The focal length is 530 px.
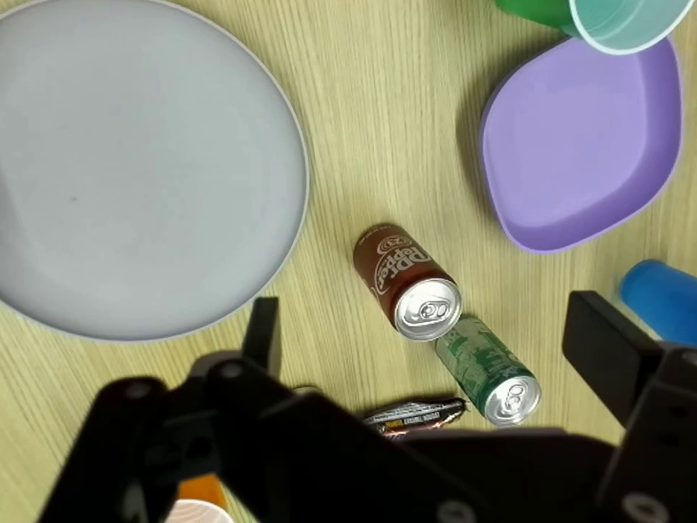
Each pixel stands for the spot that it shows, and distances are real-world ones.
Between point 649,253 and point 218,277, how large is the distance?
44.0cm

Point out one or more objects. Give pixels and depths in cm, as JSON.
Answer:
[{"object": "dark-wrapped candy bar", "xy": [420, 415], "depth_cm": 56.5}, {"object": "dark red Dr Pepper can", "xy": [406, 280], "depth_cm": 39.3}, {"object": "green can", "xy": [486, 370], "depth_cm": 46.2}, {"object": "purple square dish", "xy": [580, 138], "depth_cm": 48.6}, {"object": "grey round plate", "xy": [115, 167], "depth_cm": 39.0}]

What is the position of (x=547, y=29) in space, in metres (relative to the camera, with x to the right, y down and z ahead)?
(0.159, -0.186, 0.435)

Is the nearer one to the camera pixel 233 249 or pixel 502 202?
pixel 233 249

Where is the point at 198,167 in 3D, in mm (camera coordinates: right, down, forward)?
(-116, -73, 406)

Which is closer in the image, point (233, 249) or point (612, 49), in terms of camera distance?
point (612, 49)

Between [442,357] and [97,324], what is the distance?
31.6cm

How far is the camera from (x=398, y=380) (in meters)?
0.558

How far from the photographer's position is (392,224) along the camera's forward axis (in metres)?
0.474

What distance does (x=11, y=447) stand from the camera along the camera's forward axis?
470mm

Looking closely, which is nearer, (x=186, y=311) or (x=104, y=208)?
(x=104, y=208)

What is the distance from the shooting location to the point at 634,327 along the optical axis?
5.40 inches

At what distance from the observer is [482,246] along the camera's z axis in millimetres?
510

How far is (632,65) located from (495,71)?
0.125 metres

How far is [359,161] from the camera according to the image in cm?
44.1

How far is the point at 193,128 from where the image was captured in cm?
39.3

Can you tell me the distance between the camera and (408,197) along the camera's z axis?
1.531 ft

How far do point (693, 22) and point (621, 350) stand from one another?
459 mm
